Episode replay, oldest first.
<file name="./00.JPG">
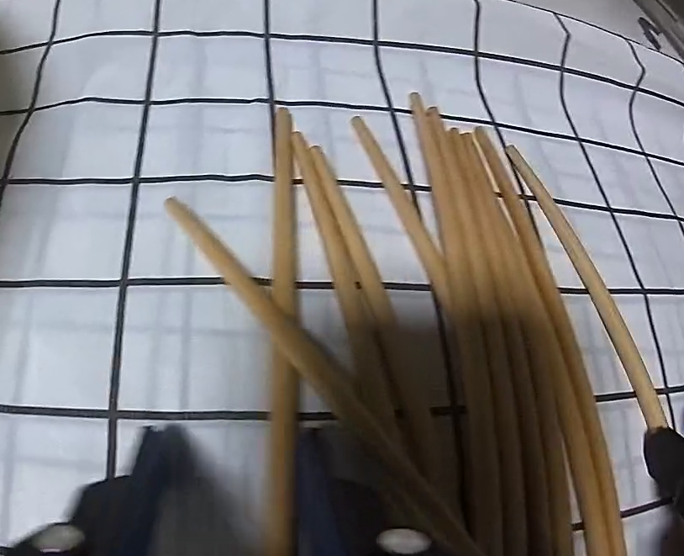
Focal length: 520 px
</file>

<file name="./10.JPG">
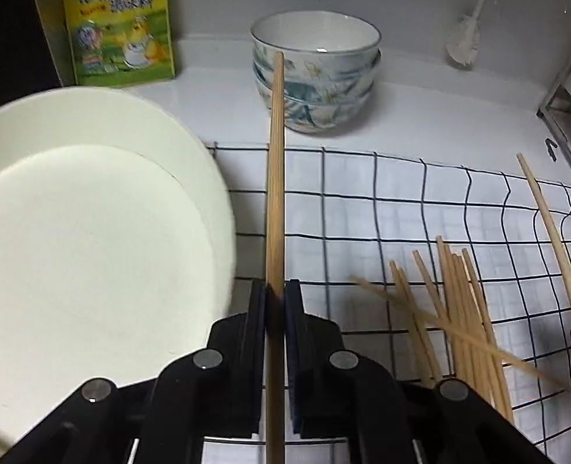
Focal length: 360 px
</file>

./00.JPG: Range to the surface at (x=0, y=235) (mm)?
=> Roughly 138 millimeters
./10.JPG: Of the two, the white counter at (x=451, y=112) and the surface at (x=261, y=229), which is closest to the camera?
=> The surface at (x=261, y=229)
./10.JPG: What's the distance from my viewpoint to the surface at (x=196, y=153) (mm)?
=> Roughly 224 millimeters
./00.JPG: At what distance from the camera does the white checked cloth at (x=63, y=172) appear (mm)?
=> Roughly 155 millimeters
